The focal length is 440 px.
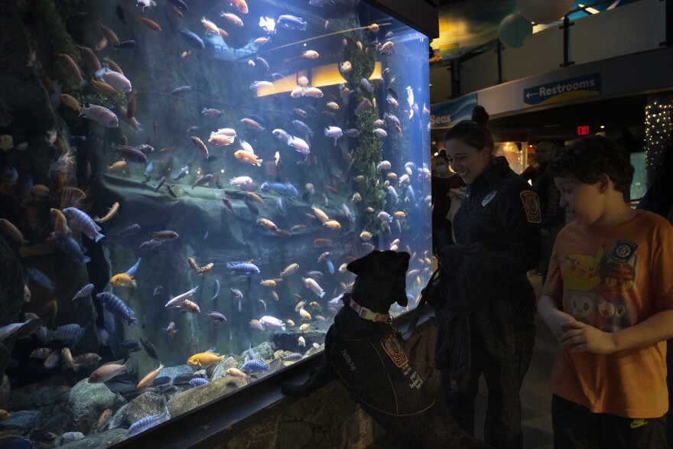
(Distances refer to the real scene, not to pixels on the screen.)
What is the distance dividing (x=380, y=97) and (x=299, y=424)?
3723 millimetres

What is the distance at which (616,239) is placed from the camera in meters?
1.71

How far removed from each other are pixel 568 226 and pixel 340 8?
11.2ft

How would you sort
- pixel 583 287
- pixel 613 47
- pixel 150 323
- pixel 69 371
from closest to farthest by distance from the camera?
pixel 583 287
pixel 69 371
pixel 150 323
pixel 613 47

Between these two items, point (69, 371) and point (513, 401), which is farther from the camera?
point (69, 371)

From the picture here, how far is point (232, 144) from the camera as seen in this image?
15.9 feet

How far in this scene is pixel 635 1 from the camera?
31.6ft

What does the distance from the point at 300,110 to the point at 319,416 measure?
331 centimetres

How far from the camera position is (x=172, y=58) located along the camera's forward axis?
435 cm

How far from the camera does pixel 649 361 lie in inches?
66.1

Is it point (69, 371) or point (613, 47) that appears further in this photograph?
point (613, 47)

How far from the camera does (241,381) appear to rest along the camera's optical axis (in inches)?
130

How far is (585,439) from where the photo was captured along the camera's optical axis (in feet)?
5.89

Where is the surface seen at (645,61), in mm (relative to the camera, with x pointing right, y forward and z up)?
(6220, 8906, 3275)

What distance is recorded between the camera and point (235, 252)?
475 centimetres

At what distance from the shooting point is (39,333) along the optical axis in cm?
271

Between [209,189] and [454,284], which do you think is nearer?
[454,284]

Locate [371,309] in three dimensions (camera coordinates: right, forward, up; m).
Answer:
(0.19, 2.42, -0.46)

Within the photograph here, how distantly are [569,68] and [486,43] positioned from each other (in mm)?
4393

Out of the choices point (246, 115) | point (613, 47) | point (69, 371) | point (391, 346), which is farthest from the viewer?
point (613, 47)

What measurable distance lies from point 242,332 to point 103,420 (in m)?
2.08

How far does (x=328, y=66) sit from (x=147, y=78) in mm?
1836

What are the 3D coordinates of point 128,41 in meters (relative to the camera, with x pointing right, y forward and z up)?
(-1.62, 3.44, 1.42)
